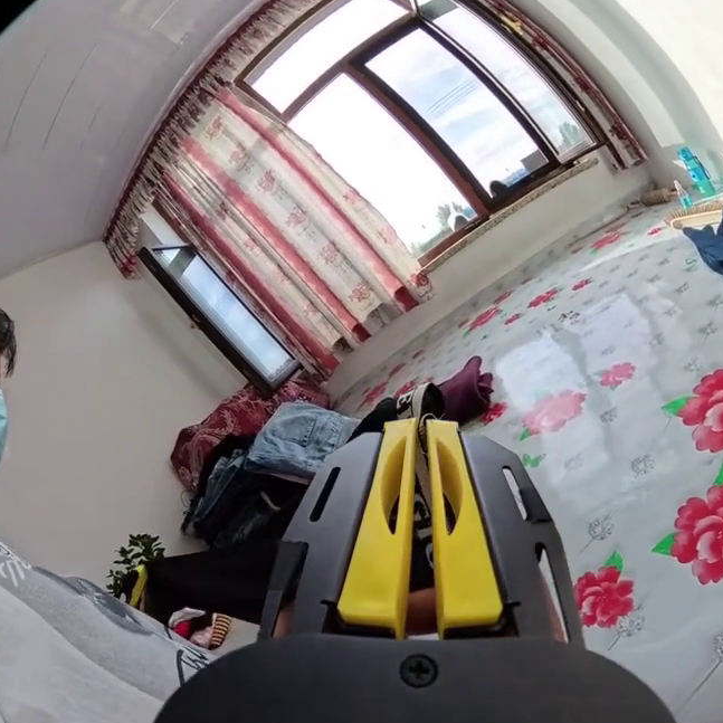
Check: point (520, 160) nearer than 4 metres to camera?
Yep.
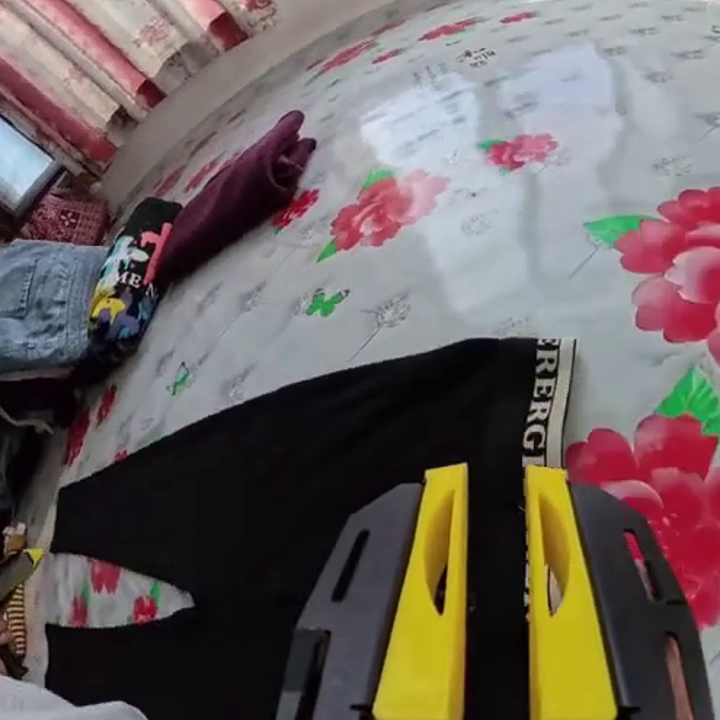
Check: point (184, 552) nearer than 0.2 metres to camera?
Nope.
